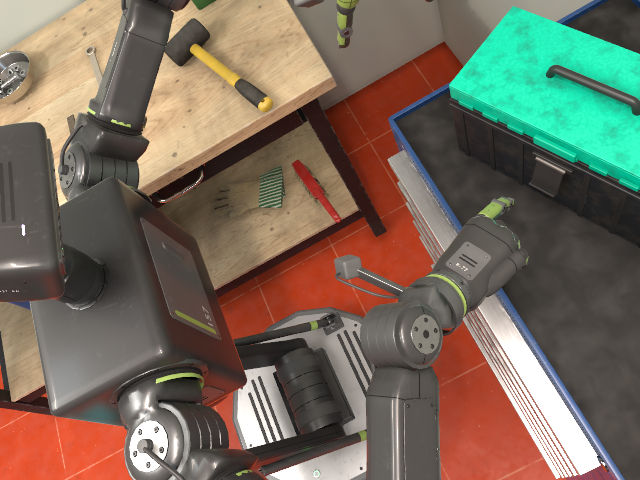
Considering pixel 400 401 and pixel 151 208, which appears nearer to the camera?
pixel 400 401

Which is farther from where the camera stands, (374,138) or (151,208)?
(374,138)

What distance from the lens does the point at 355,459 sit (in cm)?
153.3

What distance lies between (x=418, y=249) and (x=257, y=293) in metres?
0.590

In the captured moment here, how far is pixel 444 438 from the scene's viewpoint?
1.718m

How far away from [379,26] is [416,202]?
124.9 cm

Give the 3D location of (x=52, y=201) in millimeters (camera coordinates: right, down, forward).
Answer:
(-259, -37, 566)

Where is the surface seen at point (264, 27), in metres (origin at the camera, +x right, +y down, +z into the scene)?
(-0.124, -0.476, 1.308)

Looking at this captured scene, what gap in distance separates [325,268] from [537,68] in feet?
4.343

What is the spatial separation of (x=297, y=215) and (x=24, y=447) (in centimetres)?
134.4

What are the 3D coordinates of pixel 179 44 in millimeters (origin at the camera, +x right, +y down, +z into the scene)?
(-312, -434, 1295)

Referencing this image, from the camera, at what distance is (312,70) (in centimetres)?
122.0

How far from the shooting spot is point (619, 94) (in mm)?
717

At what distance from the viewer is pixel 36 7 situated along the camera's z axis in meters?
1.511

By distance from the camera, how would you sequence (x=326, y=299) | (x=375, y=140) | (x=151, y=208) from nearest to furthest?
1. (x=151, y=208)
2. (x=326, y=299)
3. (x=375, y=140)

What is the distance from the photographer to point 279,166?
1954 mm

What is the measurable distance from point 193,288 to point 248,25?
73.1 cm

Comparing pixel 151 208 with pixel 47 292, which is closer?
pixel 47 292

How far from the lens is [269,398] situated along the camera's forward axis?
1.666m

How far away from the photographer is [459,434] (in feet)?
5.610

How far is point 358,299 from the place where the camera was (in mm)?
1961

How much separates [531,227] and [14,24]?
1.397 meters

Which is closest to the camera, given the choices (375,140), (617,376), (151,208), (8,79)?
(617,376)
